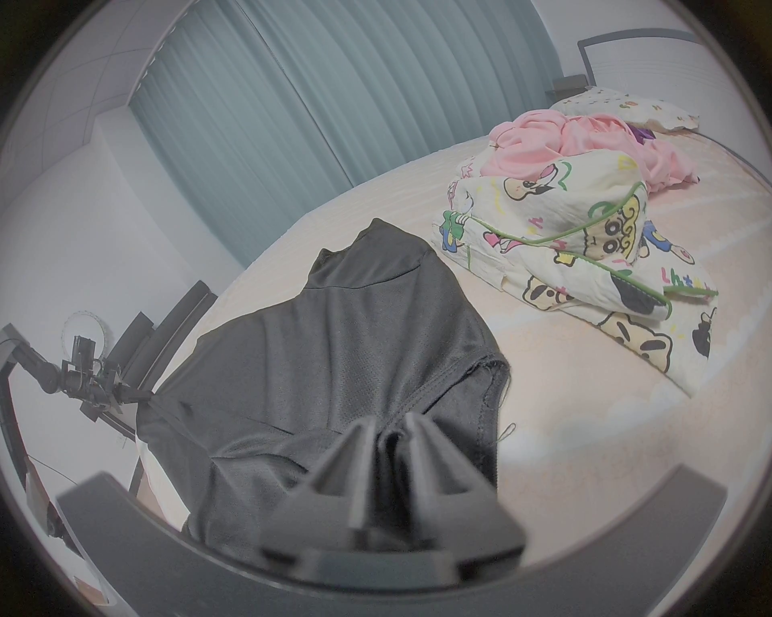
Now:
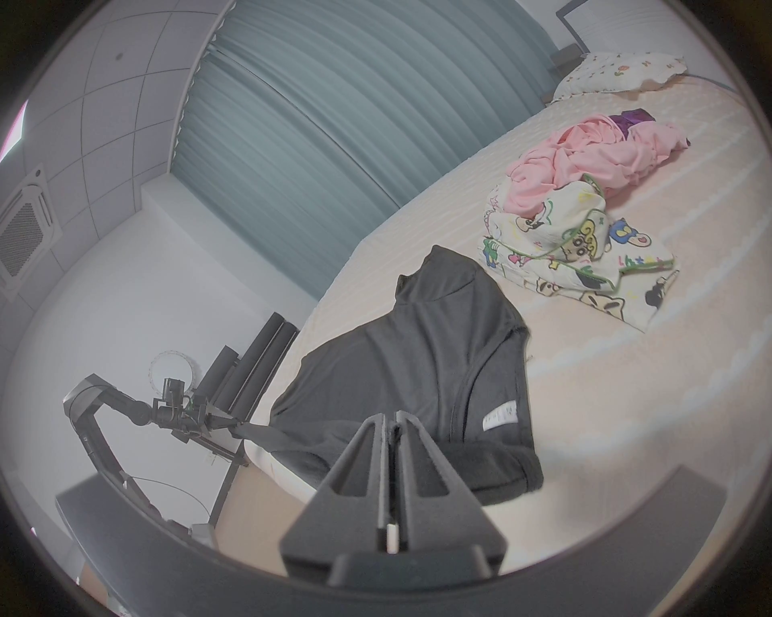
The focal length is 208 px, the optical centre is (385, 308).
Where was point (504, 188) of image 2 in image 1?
[483, 157]
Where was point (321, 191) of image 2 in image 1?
[276, 153]
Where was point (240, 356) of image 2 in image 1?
[155, 325]
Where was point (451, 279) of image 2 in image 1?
[386, 262]
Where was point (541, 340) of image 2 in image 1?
[530, 391]
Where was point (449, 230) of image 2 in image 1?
[399, 208]
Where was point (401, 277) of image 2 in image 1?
[323, 252]
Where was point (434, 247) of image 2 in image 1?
[375, 221]
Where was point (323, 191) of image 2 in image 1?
[277, 153]
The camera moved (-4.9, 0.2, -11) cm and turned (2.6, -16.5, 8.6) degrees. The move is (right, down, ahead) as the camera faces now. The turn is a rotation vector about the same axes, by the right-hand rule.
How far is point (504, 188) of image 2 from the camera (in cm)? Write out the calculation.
Match in image 1: (483, 157)
Lens distortion: too large to triangulate
Depth by eye ≈ 28.2 cm
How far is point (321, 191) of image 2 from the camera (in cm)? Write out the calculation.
Match in image 1: (276, 153)
Lens distortion: too large to triangulate
Depth by eye ≈ 163.0 cm
